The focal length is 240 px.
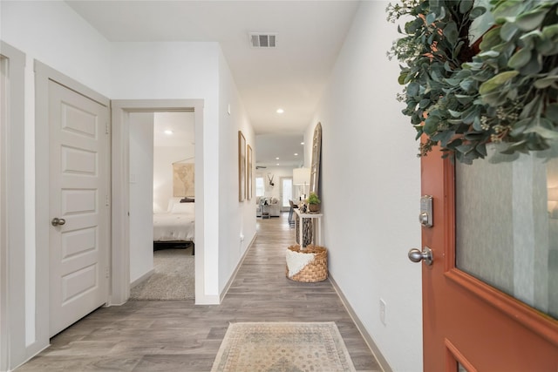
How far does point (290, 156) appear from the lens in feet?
33.7

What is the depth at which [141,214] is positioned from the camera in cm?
292

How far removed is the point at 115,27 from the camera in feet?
7.36

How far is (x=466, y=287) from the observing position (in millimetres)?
649

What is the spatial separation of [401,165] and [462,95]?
2.92 ft

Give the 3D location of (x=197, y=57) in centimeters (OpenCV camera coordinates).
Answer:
(-84, -132, 246)

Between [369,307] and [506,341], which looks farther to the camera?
[369,307]

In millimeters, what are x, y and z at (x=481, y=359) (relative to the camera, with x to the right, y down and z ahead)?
(500, 428, 589)

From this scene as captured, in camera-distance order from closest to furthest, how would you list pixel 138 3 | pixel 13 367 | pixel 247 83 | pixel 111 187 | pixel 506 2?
pixel 506 2
pixel 13 367
pixel 138 3
pixel 111 187
pixel 247 83

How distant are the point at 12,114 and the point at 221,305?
2153mm

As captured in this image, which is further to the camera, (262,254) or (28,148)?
(262,254)

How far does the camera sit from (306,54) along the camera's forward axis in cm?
265

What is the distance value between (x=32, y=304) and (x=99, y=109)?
1.68m

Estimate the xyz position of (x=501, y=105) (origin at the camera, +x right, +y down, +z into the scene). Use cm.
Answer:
(35, -13, 38)

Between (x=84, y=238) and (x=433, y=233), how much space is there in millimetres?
2623

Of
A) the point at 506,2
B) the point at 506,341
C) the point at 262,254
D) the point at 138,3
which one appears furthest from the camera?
the point at 262,254

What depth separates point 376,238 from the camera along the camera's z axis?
162 centimetres

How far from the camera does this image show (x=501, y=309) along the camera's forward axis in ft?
1.74

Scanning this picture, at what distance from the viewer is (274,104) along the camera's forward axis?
4164mm

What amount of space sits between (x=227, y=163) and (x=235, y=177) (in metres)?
0.62

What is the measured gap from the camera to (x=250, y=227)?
505 cm

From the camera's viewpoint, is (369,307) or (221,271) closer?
(369,307)

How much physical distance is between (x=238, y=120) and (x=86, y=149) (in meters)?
2.00
